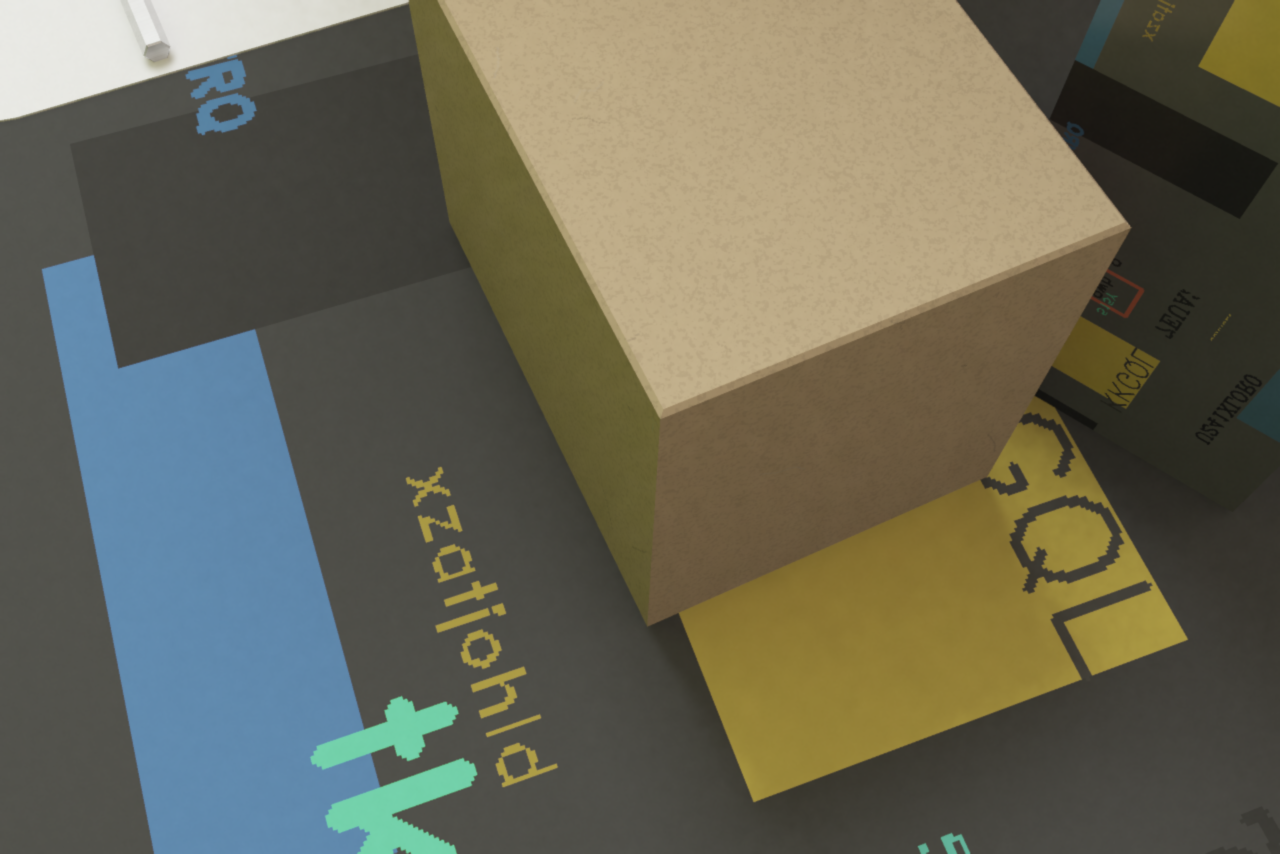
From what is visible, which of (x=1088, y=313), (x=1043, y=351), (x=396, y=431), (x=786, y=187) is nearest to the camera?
(x=786, y=187)

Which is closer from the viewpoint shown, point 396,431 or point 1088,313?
point 1088,313

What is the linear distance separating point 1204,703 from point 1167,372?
0.061 m

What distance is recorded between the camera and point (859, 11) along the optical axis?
20.6 centimetres

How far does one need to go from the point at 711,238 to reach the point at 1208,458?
4.79 inches

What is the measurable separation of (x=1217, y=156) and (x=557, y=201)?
9.8cm

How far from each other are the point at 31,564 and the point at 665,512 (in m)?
0.129

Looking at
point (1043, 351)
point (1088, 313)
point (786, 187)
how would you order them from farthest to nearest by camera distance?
point (1088, 313) → point (1043, 351) → point (786, 187)

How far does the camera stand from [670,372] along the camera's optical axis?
0.576ft

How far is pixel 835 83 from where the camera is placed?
7.83 inches

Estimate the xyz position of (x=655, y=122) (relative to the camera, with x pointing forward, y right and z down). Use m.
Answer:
(0.195, 0.002, -0.045)

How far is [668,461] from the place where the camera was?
186 millimetres

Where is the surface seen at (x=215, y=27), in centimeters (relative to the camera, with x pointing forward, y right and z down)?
(31.3, -10.0, -9.4)

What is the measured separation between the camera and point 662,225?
0.186 metres

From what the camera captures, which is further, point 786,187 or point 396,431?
point 396,431

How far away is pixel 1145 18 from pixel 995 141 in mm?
26

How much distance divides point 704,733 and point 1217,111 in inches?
5.18

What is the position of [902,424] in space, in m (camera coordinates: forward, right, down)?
(0.215, 0.042, 0.000)

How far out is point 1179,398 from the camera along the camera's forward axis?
0.243m

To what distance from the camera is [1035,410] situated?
0.884ft

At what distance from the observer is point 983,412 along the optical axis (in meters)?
0.228

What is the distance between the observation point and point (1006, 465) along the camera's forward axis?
10.38 inches

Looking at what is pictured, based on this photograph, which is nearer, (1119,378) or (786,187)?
(786,187)
